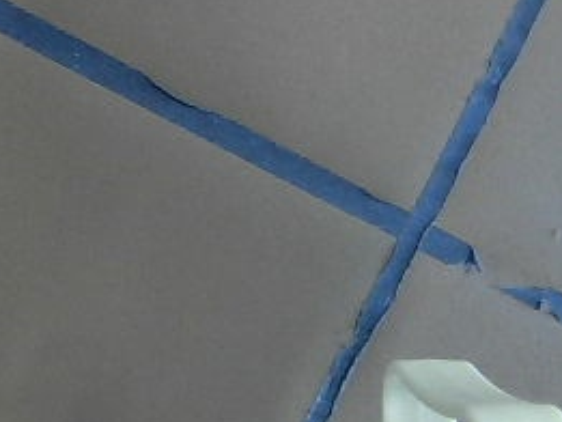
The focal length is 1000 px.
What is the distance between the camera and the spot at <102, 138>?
323 millimeters
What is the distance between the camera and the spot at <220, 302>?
345 millimeters
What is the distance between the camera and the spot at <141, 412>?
342 millimeters
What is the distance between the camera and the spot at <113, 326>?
334 millimeters
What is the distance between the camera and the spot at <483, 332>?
381 millimeters
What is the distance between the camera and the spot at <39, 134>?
315 millimeters
